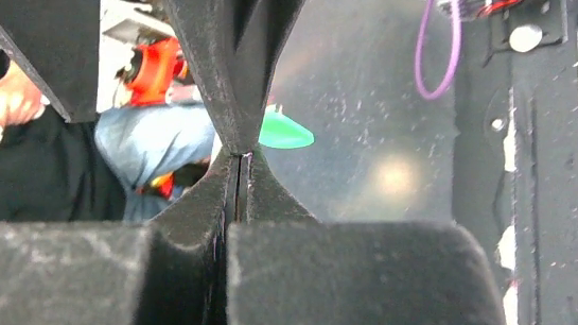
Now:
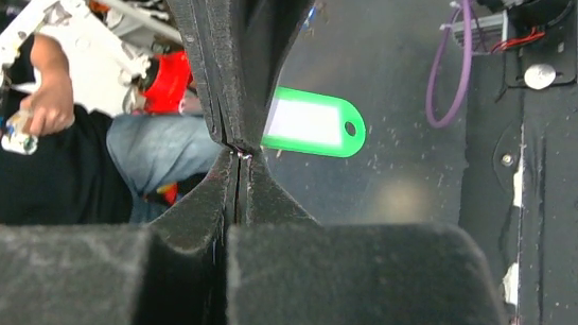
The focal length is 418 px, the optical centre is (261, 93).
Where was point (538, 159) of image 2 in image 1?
[528, 122]
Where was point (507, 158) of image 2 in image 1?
[497, 123]
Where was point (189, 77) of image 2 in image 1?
[175, 66]
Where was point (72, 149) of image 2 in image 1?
[56, 146]
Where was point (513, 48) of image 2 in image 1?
[498, 11]
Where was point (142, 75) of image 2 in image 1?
[126, 68]
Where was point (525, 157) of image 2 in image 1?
[515, 120]
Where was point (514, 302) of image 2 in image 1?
[511, 265]
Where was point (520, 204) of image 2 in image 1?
[512, 168]
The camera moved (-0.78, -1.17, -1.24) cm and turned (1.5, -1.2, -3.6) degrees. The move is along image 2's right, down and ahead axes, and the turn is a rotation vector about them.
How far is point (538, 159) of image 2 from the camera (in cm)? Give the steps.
In image 1: (528, 122)
Lens distortion: small
Without the rotation = (528, 122) rotated by (-1.5, 1.2, 3.6) degrees = (538, 151)
Shift in y = 151 − 159 = -8 px, too small to triangulate
Depth by eye ≈ 43.9 cm
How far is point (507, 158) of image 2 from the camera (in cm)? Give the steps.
In image 1: (497, 123)
Lens distortion: small
Without the rotation = (497, 123) rotated by (-1.5, 1.2, 3.6) degrees = (507, 150)
Shift in y = 150 − 158 = -8 px, too small to triangulate
Depth by eye ≈ 46.0 cm
